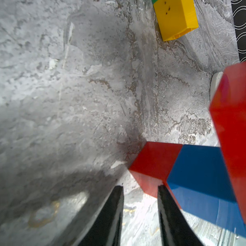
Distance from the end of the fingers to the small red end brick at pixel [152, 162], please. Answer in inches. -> About 0.9 inches
